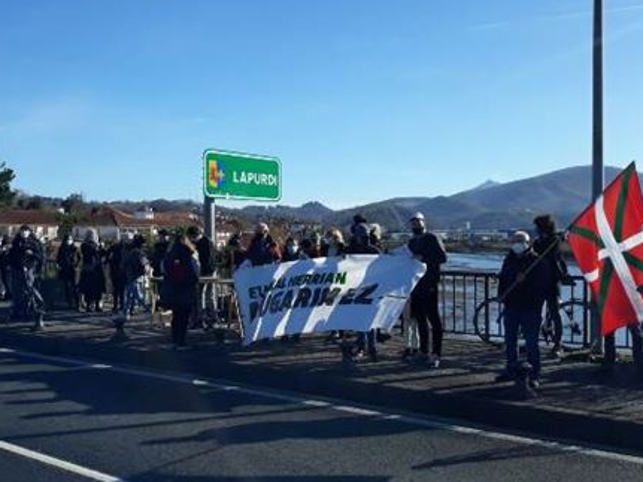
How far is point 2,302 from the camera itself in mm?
21120

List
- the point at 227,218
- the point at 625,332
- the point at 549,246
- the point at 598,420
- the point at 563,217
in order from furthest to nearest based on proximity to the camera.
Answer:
the point at 227,218 > the point at 563,217 > the point at 625,332 > the point at 549,246 > the point at 598,420

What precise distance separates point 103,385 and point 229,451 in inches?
144

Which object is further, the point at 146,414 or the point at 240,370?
the point at 240,370

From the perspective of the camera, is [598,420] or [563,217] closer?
[598,420]

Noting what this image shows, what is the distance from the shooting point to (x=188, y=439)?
7.75 metres

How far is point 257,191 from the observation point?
1613 cm

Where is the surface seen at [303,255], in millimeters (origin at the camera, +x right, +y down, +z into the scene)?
(-303, 251, 14633)

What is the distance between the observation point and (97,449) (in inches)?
288

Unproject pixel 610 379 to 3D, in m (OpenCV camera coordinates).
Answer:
(3.19, 1.53, 9.84)

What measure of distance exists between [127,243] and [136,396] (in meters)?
7.78

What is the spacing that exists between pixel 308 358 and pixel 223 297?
15.3 ft

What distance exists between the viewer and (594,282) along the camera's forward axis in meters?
9.03

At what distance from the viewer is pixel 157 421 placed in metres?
8.48

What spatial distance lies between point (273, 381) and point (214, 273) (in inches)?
203

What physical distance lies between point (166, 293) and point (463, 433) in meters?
5.88

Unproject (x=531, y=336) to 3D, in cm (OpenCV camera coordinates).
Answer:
(225, 102, 949)

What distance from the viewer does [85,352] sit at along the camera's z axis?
13.1 meters

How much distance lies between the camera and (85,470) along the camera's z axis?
6.68 metres

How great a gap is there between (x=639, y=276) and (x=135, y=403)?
5392 mm

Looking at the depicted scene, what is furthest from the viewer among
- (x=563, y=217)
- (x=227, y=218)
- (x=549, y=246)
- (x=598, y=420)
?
(x=227, y=218)

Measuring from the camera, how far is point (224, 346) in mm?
12758
